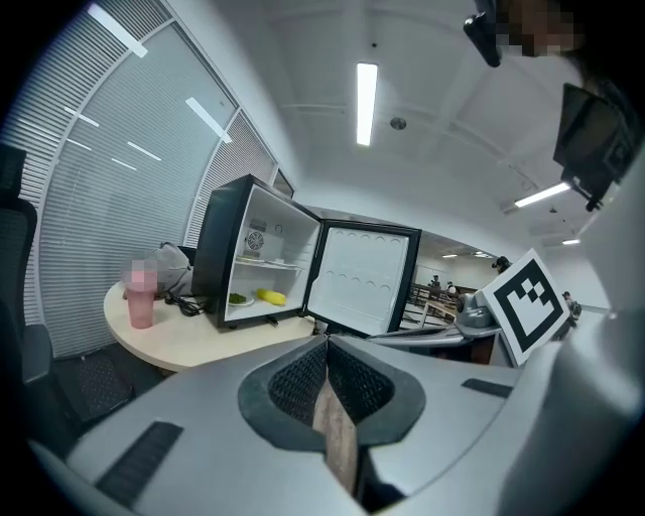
Q: Estimate the real-world distance between pixel (332, 303) and the corn at (269, 295). Give it in millimeters. Roughly is fine. Reply in plain English.
A: A straight line from pixel (332, 303) to the corn at (269, 295) would be 270 mm long.
Q: Estimate the real-world distance between pixel (273, 123) and pixel (240, 268). Give it in millimeters. Roughly is fine. Reply in plain English.
A: A straight line from pixel (273, 123) to pixel (240, 268) would be 2295 mm long.
Q: Estimate the real-world distance between pixel (432, 145) and pixel (422, 189). Give it in millimeters. Roughly is fine. Reply in plain English.
A: A straight line from pixel (432, 145) to pixel (422, 189) would be 902 mm long.
Q: Estimate the real-world distance between pixel (220, 342) and pixel (308, 332). Give it in millimeters. Roughly is fine. Reply in plain English.
A: A straight line from pixel (220, 342) to pixel (308, 332) would be 329 mm long.
Q: Which is further into the scene, the corn at (269, 295) or pixel (220, 342)? Reply in plain English.
A: Comparing pixel (220, 342) and the corn at (269, 295), the more distant object is the corn at (269, 295).
Q: Let me know the depth of pixel (432, 145). Give it in millimeters. Roughly is fine. Reply in plain English.
A: The camera sees pixel (432, 145) at a depth of 2095 mm.
Q: Which is closer to where the photo was taken from, pixel (308, 332) or pixel (422, 189)? Reply in plain English.
A: In this photo, of pixel (308, 332) and pixel (422, 189), the one closer to the camera is pixel (308, 332).
Q: I'm checking: pixel (273, 123) further than 1000 mm from the camera? (yes/no)
A: yes
